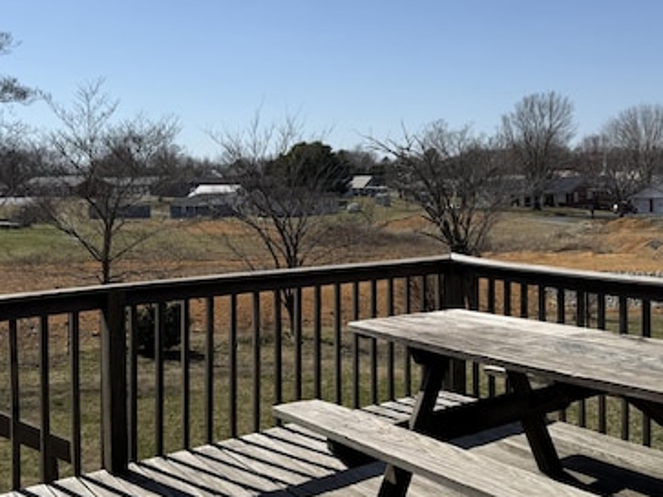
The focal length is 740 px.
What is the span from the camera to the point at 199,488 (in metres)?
3.35

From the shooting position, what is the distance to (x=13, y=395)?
3.28 metres

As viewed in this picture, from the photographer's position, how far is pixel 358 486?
11.0 ft

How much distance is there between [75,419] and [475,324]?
186 centimetres

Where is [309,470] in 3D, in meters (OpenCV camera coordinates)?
(-0.10, 1.05, 3.56)

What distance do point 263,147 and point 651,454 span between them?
40.3 feet

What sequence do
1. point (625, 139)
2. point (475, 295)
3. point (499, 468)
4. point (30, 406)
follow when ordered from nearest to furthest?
point (499, 468) < point (475, 295) < point (30, 406) < point (625, 139)

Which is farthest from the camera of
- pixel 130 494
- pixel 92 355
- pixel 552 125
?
pixel 552 125

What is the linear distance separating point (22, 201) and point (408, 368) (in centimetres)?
1418

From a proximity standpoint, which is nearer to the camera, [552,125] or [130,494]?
[130,494]

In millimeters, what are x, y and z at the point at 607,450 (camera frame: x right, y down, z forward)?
(1379, 1006, 3665)

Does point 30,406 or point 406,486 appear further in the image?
point 30,406

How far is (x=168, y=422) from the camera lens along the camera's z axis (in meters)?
8.16

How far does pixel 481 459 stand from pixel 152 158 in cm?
1443

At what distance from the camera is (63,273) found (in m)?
19.0

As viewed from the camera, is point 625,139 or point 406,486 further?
point 625,139

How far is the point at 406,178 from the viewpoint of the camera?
50.5ft

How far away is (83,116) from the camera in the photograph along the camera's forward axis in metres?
15.2

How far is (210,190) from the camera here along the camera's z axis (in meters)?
18.3

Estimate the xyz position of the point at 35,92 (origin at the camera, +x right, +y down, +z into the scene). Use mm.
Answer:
(-5433, -2889, 13901)

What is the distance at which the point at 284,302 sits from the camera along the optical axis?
14.7m

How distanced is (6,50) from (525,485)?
13.0 meters

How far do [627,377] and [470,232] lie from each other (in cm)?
1370
